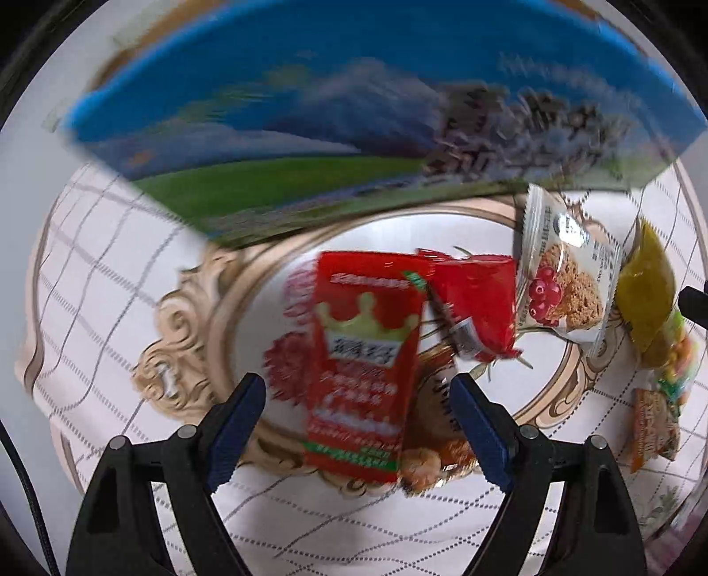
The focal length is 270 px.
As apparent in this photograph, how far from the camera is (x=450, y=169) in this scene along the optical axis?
4.45 inches

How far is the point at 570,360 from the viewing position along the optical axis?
0.462 feet

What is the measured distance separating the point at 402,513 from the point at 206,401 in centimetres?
16.2

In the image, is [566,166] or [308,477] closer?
[566,166]

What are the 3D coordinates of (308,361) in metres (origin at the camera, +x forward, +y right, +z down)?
(0.150, -0.027, 0.035)

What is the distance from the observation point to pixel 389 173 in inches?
4.39

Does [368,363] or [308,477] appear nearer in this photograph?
[368,363]

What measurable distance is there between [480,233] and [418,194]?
0.044 metres

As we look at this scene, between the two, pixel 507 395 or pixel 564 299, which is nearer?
pixel 564 299

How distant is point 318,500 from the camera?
15.9 centimetres

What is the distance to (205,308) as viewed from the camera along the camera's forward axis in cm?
15.4

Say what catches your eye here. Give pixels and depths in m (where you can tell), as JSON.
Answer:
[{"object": "dark yellow pouch", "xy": [646, 283]}, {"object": "crumpled red wrapper", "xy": [478, 301], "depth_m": 0.119}, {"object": "pale crown logo", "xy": [367, 324]}]

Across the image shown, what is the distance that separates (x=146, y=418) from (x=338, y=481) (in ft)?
0.521

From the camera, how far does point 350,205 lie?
133mm

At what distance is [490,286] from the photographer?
0.118 meters

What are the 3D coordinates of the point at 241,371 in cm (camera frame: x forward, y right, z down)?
(15.4, -7.0, 4.4)

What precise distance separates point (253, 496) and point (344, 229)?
205mm

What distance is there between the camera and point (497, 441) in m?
0.067
